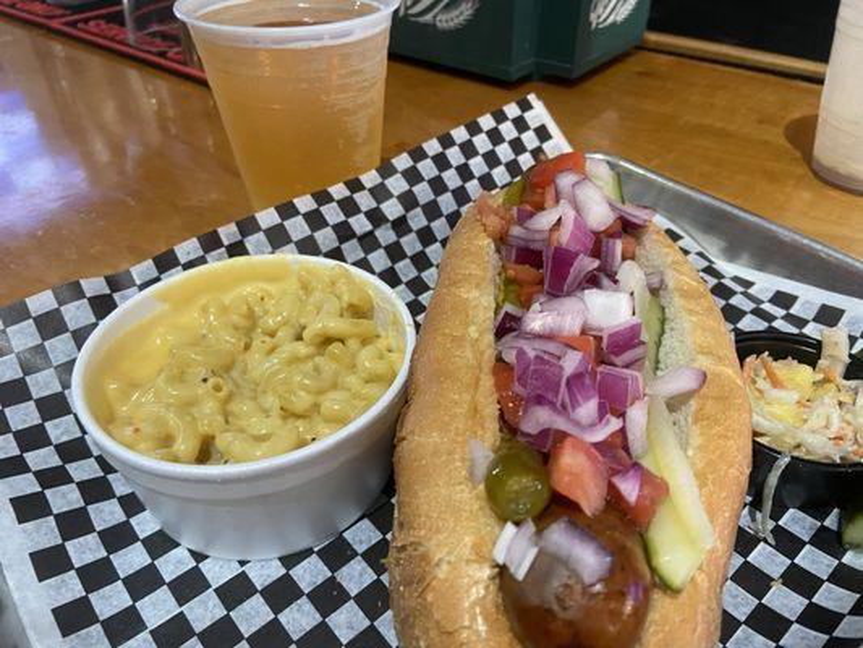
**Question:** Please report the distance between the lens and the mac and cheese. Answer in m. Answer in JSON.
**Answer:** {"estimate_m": 0.376}

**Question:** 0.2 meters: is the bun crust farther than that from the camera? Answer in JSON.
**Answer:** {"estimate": true}

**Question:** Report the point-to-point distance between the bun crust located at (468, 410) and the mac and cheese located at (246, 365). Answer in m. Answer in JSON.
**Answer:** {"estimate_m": 0.077}

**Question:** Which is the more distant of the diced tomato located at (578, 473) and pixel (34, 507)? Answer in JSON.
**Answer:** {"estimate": "pixel (34, 507)"}

